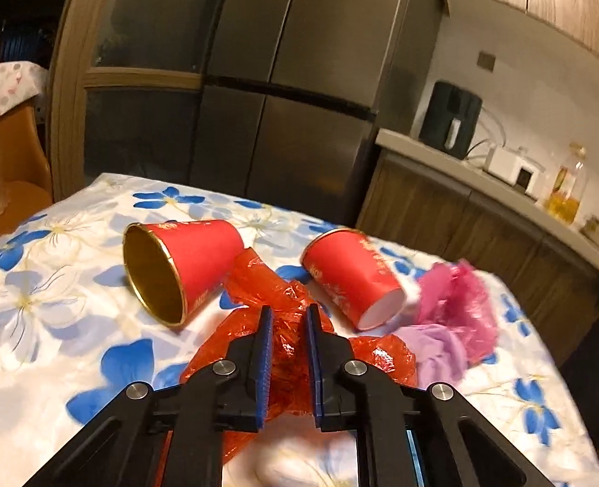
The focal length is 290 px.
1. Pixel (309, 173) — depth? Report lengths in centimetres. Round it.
Pixel (309, 173) appears at a camera distance of 86 centimetres.
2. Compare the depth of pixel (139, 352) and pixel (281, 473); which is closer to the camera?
Comparing how far pixel (139, 352) and pixel (281, 473) are from the camera, the nearer is pixel (281, 473).
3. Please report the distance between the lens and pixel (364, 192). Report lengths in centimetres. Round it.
The range from the camera to pixel (364, 192) is 94 centimetres.
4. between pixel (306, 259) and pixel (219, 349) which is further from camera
Between pixel (306, 259) and pixel (219, 349), the more distant from the lens is pixel (306, 259).
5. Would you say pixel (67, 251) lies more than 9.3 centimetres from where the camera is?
yes
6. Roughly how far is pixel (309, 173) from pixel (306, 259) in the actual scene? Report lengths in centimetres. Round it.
Straight-line distance, pixel (309, 173) to pixel (306, 259): 64 centimetres.
